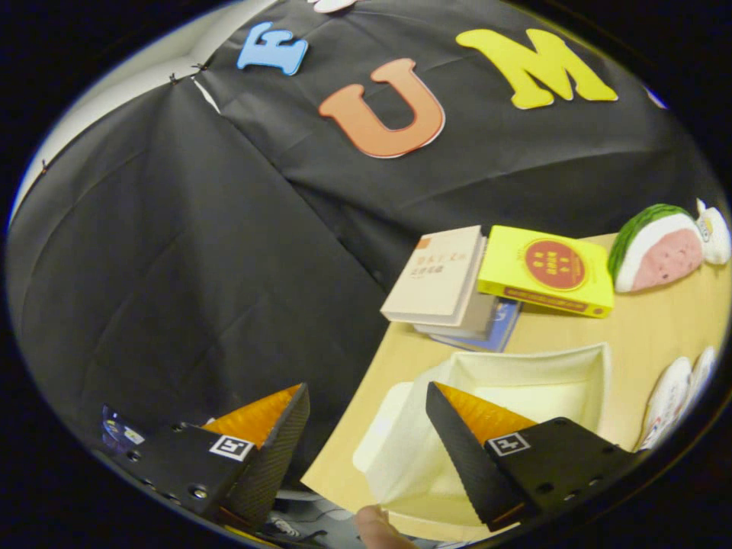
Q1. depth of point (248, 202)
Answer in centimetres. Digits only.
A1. 77.0

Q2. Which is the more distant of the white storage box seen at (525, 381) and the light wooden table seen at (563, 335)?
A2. light wooden table

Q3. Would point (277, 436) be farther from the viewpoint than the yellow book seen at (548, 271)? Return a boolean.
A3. false

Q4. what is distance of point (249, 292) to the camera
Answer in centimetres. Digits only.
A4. 76.9

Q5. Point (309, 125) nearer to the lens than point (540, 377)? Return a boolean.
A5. false

